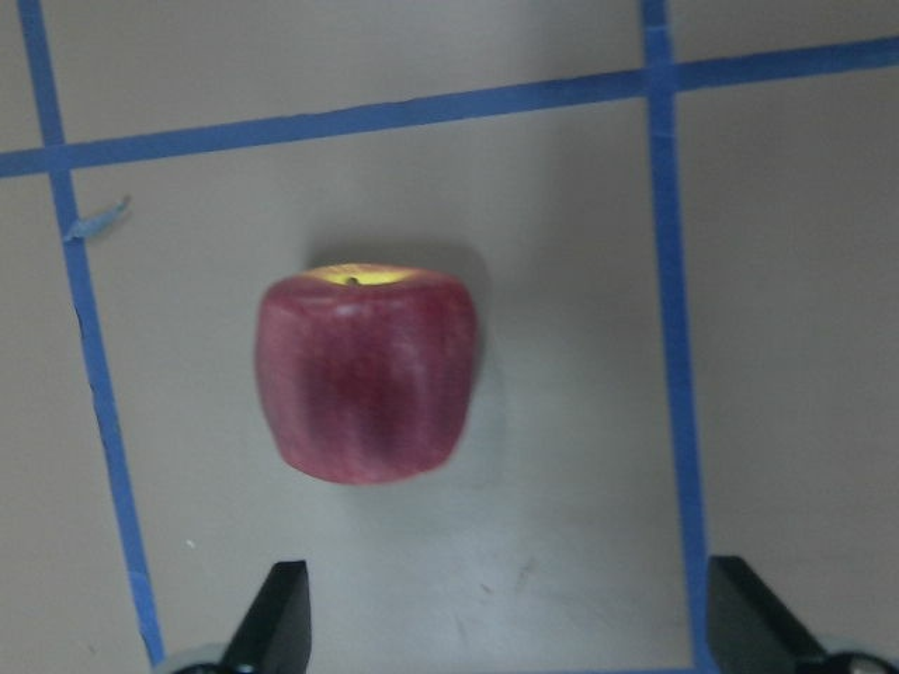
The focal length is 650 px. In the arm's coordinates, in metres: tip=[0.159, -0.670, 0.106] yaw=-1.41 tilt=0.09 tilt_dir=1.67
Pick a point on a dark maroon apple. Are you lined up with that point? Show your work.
Dark maroon apple: at (367, 344)
Where the gripper would land: (509, 448)
Gap right in the image: about -0.049 m
Gap up in the image: about 0.049 m
Image right, in the arm's axes = (cos(yaw), sin(yaw)) = (cos(-1.41), sin(-1.41)) = (0.160, -0.987)
Image up, in the arm's axes = (-sin(yaw), cos(yaw)) = (0.987, 0.160)
Move = gap right * image right + gap up * image up = -0.049 * (0.160, -0.987) + 0.049 * (0.987, 0.160) = (0.041, 0.056) m
Target = tip + move = (0.159, -0.670) + (0.041, 0.056) = (0.200, -0.614) m
Distance to move = sqrt(0.041^2 + 0.056^2) = 0.069 m
Lined up (within 0.02 m)? 0.069 >= 0.02, so no
